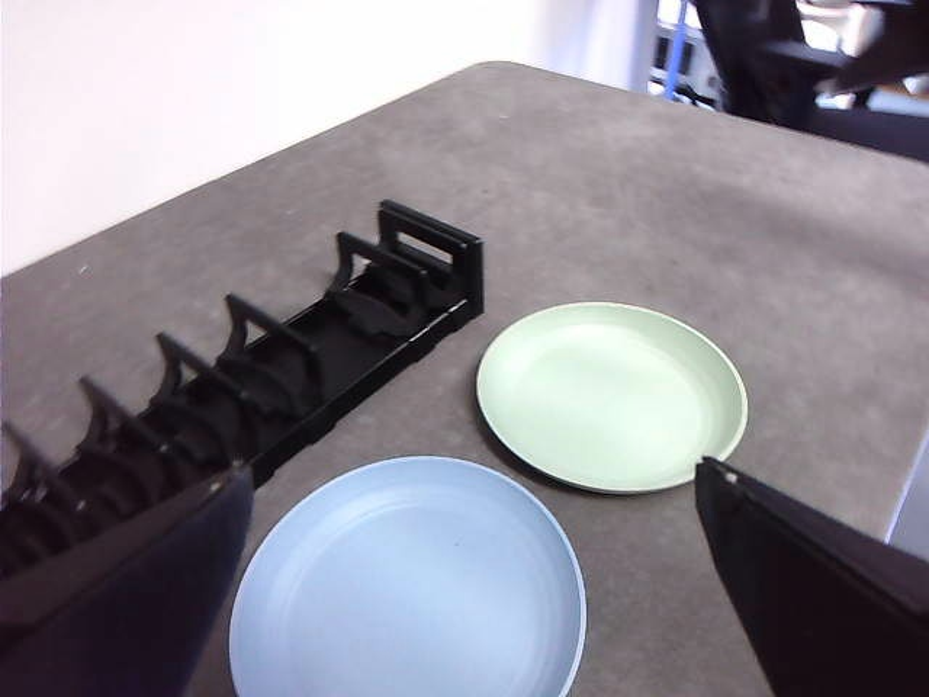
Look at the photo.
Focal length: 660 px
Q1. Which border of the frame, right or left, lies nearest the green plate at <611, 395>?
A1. right

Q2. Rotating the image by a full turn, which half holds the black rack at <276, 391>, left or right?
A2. left

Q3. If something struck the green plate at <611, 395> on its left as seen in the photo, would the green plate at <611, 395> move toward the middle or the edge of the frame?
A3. the edge

